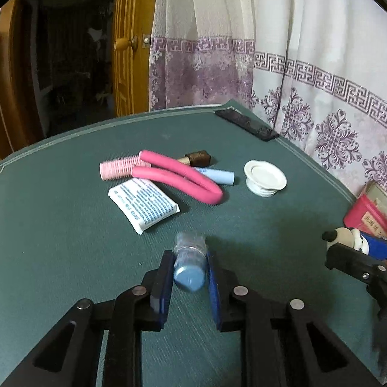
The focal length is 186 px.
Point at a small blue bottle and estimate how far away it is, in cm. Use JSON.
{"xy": [190, 275], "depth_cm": 10.3}
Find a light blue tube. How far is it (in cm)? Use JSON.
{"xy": [218, 175], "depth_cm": 24.6}
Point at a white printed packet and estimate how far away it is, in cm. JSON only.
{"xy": [144, 206], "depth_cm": 19.2}
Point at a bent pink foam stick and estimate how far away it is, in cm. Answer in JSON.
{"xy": [182, 179], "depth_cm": 21.7}
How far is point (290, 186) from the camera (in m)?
0.277
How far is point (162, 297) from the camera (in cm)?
7.6
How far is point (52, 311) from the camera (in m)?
0.120
